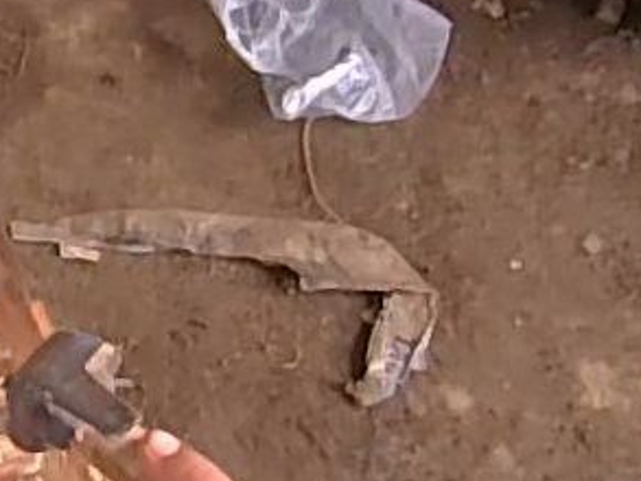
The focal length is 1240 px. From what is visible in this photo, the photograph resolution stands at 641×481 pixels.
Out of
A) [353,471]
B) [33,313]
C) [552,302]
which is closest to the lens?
[33,313]

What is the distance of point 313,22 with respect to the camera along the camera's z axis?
1060mm

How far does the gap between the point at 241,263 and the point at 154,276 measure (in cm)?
6.9

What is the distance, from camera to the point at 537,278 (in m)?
1.007

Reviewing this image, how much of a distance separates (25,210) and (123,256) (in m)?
0.088

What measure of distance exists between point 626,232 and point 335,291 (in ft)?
0.837

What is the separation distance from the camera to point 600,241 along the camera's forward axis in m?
1.042

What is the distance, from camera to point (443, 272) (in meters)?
0.998

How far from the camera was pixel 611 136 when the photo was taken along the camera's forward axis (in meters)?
1.098

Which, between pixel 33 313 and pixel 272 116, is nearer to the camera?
pixel 33 313

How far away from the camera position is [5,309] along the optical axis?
51.0cm

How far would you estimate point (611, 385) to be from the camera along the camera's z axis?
980mm

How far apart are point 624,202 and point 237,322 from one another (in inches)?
13.85

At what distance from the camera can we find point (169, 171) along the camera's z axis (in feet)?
3.261

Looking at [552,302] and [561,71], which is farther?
[561,71]

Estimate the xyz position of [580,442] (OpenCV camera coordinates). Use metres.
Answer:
(0.190, 0.149, 0.953)

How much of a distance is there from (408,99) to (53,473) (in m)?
0.626

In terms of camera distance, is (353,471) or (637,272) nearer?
(353,471)

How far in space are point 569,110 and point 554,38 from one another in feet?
0.250

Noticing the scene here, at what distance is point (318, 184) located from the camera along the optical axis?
101.4cm

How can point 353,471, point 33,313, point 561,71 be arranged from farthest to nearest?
point 561,71 > point 353,471 > point 33,313

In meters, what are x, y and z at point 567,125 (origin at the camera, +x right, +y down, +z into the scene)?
(0.208, -0.098, 1.095)

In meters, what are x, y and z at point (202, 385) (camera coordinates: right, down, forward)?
(-0.087, 0.107, 0.911)
